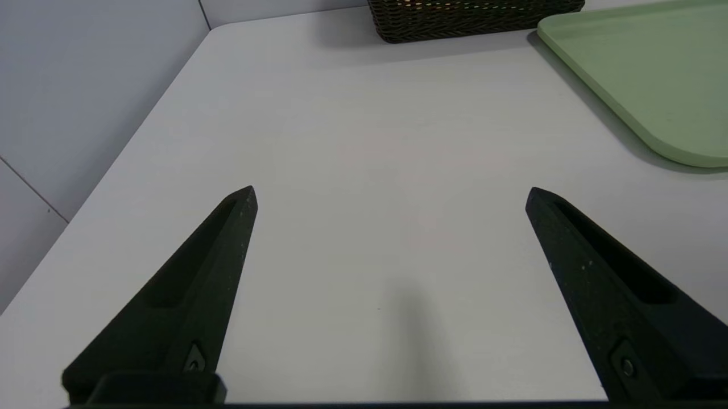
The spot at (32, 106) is 65 mm above the work surface.
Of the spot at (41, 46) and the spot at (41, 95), the spot at (41, 95) is lower.
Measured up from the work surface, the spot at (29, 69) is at 84 mm.
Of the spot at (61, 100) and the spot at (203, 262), the spot at (203, 262) is higher.
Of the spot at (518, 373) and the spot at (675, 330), the spot at (518, 373) is lower.
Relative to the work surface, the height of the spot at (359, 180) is 0 mm.
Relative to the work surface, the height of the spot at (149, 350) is 117 mm.
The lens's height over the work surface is 176 mm.
